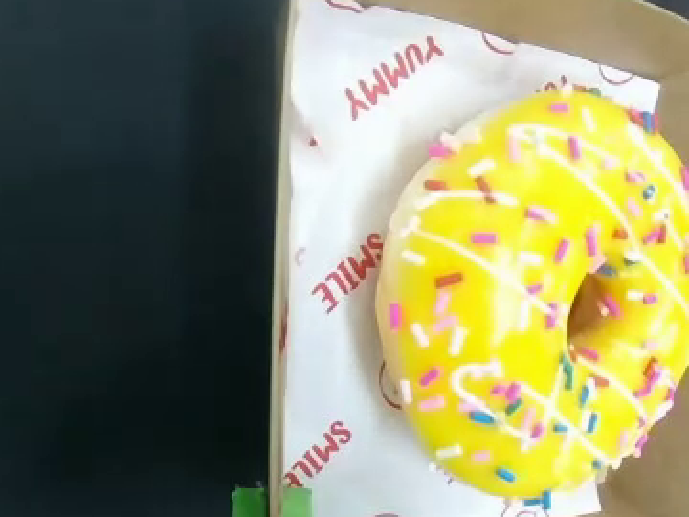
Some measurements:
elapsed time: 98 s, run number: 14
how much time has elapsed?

98 seconds have elapsed.

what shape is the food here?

it's a round ring with a hole in the middle.

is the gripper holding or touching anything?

it looks like its green tips are on either side of the box's edge, at the bottom of the photo.

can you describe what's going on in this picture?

a donut with yellow icing, white drizzle and colorful sprinkles sits in a brown box lined with white paper that has red print on it. the area to the left of the box is plain and very dark. two bits of green show at the bottom edge, one on each side of the box wall.

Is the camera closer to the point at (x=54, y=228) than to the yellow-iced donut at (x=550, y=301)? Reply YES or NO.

NO

